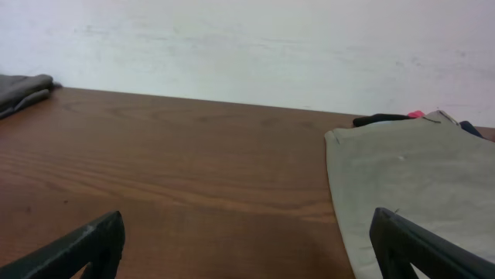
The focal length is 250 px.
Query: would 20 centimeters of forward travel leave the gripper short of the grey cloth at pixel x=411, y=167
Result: Yes.
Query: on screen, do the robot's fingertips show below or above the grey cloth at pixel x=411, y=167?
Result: Below.
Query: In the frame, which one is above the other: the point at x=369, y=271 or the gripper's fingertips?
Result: The gripper's fingertips.
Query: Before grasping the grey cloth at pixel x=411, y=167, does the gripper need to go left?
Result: No.
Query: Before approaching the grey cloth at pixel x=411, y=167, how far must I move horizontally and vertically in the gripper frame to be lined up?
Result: 23.7 centimeters to the right and 11.4 centimeters down.
